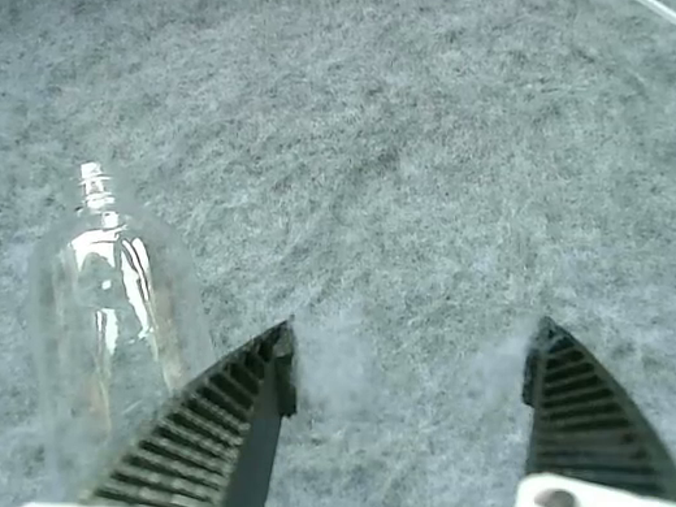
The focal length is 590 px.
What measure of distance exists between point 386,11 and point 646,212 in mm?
112

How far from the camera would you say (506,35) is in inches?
8.07

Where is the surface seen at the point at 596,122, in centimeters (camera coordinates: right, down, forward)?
(8.2, -4.1, 18.9)

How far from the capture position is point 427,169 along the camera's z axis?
0.611ft

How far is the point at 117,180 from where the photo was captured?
0.192 meters

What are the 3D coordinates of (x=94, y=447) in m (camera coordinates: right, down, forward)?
(-0.066, 0.053, 0.159)

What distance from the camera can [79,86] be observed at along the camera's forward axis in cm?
20.9

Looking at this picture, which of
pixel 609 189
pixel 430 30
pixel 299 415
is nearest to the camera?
pixel 299 415

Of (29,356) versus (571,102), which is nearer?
(29,356)

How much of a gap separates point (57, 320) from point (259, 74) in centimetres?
10.5

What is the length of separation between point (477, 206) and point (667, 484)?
106mm

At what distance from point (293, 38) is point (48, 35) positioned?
9.3 centimetres

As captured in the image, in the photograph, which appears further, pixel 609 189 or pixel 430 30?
pixel 430 30

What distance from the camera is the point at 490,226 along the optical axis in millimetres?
177

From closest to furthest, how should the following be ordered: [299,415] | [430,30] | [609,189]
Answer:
[299,415]
[609,189]
[430,30]

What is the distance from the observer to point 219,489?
8.5 cm

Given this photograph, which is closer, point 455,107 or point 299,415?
point 299,415

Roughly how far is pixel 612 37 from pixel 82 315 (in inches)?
7.67

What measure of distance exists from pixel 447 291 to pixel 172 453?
99mm

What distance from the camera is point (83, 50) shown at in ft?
0.708

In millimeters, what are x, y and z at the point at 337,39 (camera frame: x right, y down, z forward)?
(0, -76, 209)

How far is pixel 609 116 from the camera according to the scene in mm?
189

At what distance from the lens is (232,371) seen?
11.4 centimetres
